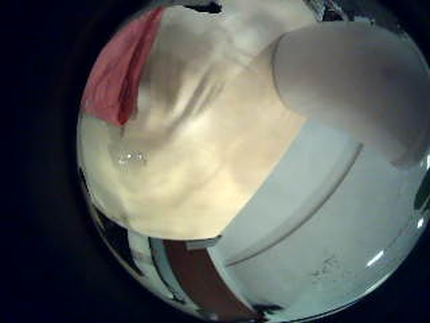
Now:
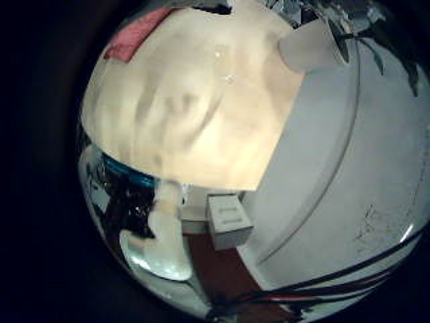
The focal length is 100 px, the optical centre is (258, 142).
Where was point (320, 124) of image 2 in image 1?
[309, 158]
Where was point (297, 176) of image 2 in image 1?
[269, 206]
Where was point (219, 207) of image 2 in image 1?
hidden
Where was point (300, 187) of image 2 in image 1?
[270, 217]
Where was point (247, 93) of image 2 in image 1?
[182, 176]
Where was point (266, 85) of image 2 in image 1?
[223, 154]
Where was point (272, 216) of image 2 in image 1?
[240, 232]
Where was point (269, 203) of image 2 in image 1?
[238, 220]
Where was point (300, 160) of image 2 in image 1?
[276, 191]
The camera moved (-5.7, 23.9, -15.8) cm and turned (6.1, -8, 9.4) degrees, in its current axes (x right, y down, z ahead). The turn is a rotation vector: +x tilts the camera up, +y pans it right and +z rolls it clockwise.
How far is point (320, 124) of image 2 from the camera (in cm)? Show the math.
Match in image 1: (309, 158)
Lens distortion: too large to triangulate
Depth ≈ 69.3 cm
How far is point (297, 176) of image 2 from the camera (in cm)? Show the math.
Match in image 1: (269, 206)
Lens distortion: too large to triangulate
Depth ≈ 74.1 cm
